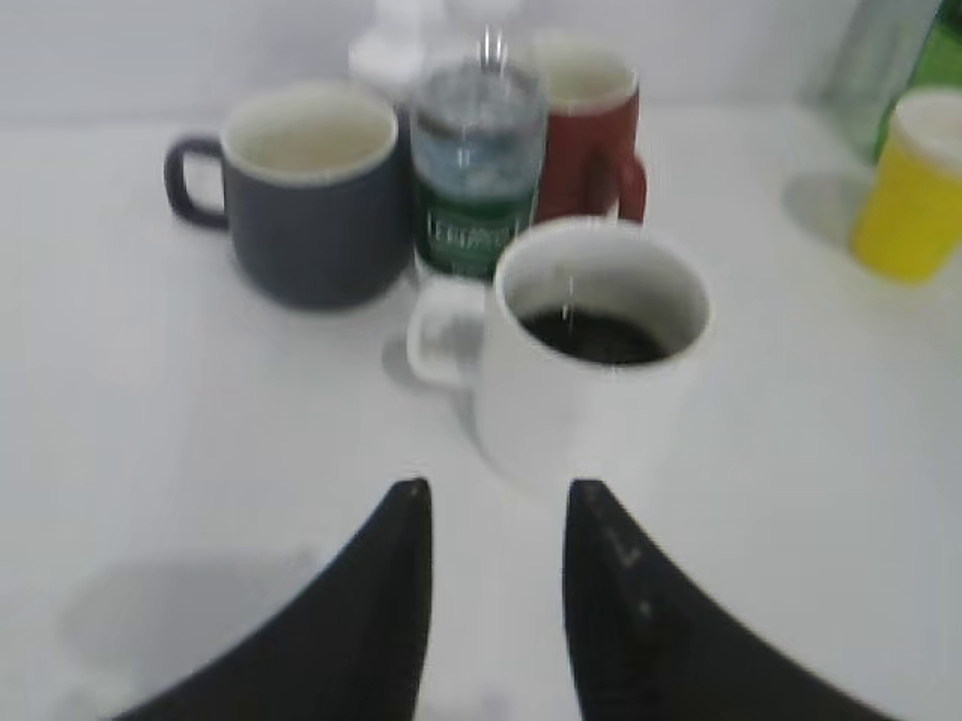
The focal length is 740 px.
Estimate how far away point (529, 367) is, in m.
0.26
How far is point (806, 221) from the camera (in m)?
0.44
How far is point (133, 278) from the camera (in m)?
0.38
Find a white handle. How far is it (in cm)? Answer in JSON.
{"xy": [448, 307], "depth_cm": 28.6}
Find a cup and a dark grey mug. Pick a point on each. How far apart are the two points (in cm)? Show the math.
Cup: at (562, 413), depth: about 26.4 cm
Dark grey mug: at (316, 214), depth: about 32.2 cm
Difference in the image plane: about 12.9 cm
Depth difference = 32.2 - 26.4 = 5.8 cm
Total distance = sqrt(difference in the image plane^2 + depth difference^2) = sqrt(12.9^2 + 5.8^2) = 14.1 cm
